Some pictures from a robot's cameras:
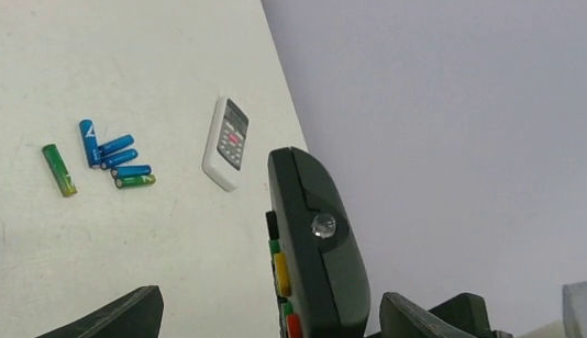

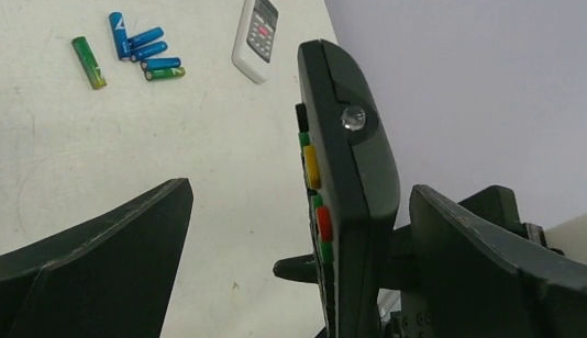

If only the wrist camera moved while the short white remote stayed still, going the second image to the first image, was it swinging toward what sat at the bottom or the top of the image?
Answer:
the top
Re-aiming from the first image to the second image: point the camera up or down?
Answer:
down
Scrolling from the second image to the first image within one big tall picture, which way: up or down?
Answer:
up
